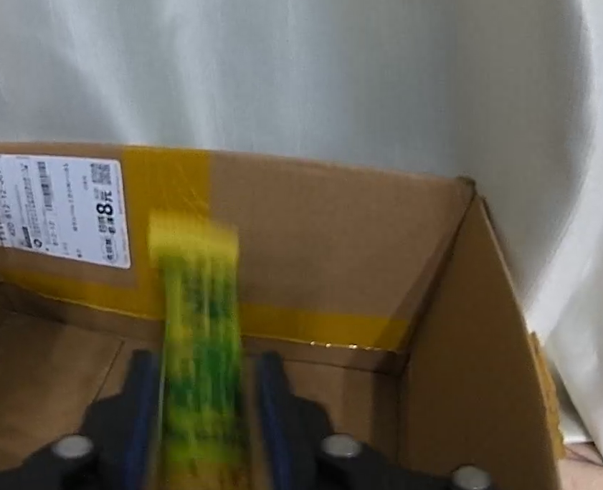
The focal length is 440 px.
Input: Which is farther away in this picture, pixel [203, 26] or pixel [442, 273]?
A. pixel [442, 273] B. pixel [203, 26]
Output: A
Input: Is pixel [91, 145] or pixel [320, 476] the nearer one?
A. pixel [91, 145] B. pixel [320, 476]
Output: B
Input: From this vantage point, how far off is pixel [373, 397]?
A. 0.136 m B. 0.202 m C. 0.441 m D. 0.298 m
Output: D
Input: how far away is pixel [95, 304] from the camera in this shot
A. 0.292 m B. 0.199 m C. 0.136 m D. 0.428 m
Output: A
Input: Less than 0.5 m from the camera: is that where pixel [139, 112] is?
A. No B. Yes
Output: B
